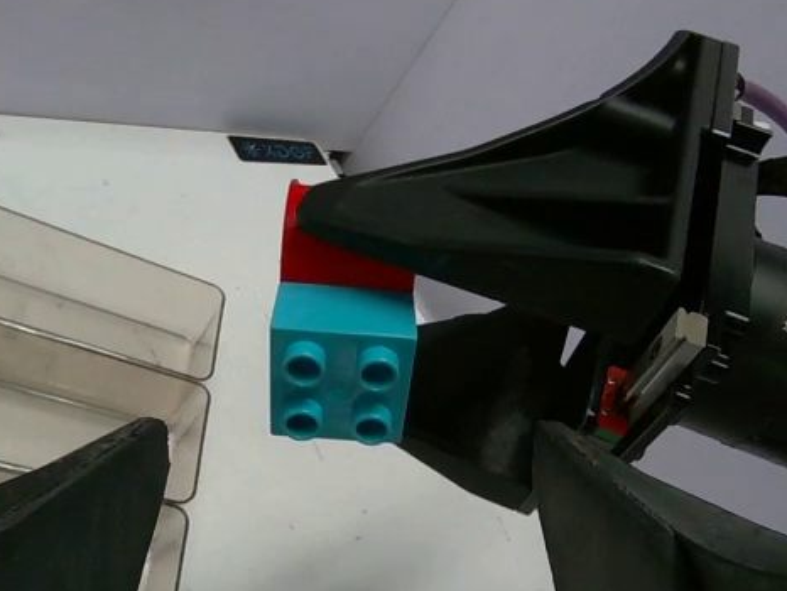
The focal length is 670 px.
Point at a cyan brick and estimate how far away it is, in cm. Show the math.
Pixel: (343, 341)
Endpoints: (336, 437), (347, 287)
Size in pixels = √((347 - 336)² + (437 - 287)²) = 150 px
True size ≈ 3.5 cm
Distance = focal length × true size / size in pixels = 670 × 3.5 / 150 = 15.6 cm
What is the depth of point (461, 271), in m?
0.141
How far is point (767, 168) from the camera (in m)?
0.177
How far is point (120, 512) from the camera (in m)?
0.124
